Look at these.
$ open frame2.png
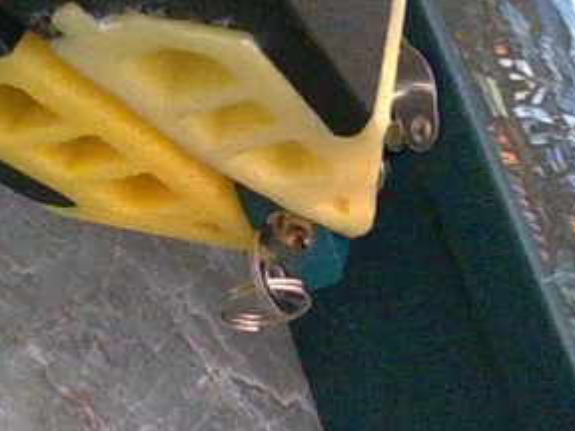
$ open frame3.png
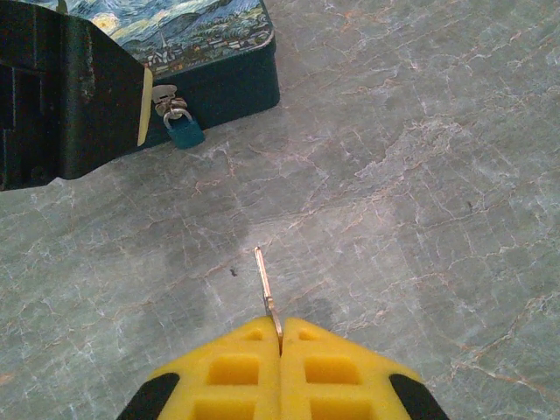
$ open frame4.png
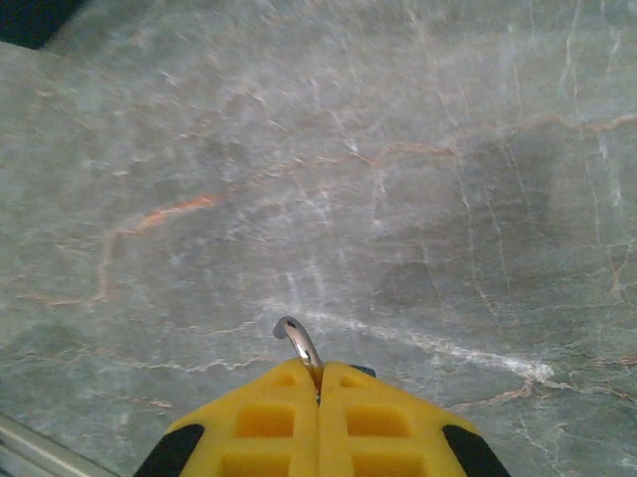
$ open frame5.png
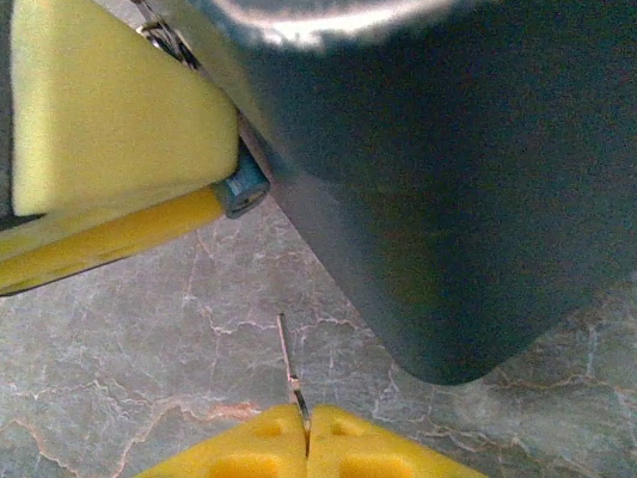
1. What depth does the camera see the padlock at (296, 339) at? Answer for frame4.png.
approx. 0.097 m
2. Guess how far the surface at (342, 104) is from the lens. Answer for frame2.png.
approx. 0.091 m
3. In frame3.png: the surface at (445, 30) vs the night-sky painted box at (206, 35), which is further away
the surface at (445, 30)
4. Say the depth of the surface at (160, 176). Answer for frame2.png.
approx. 0.108 m
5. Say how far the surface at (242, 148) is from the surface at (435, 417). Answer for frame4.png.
approx. 0.141 m
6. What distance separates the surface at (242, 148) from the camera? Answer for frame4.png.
approx. 0.175 m
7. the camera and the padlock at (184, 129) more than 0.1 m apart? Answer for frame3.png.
yes
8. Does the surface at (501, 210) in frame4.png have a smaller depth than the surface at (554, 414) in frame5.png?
no
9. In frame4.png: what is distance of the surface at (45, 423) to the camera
approx. 0.284 m
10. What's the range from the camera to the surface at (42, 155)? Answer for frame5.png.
approx. 0.063 m
